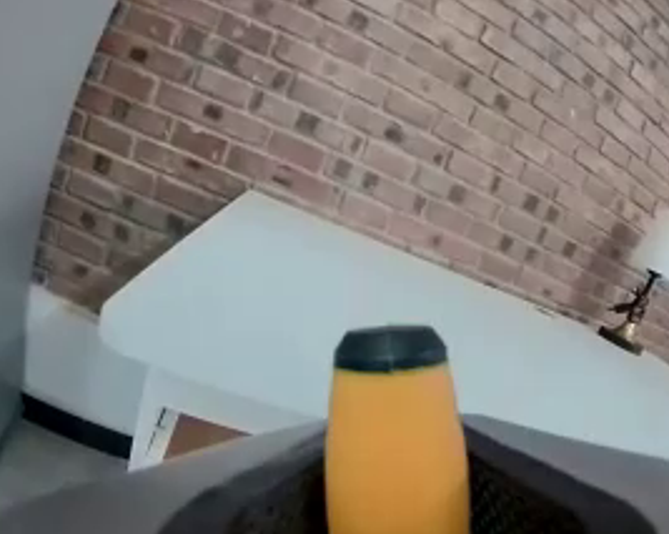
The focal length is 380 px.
Prompt: I'd like to know the distance between the handle at pixel (397, 510) and pixel (444, 211). Reply in plain English.
Response: Around 31.6 inches, point to point.

Prompt: How far is pixel (249, 101) located from pixel (331, 199)? Reply in plain English.
Response: Around 10.4 inches.

Prompt: What's the distance from my viewpoint to pixel (444, 211)? Reply in plain English.
Response: About 32.5 inches from the camera.

Prompt: Range to the handle at pixel (397, 510)? Reply in plain English.
Response: That's 3.1 inches.

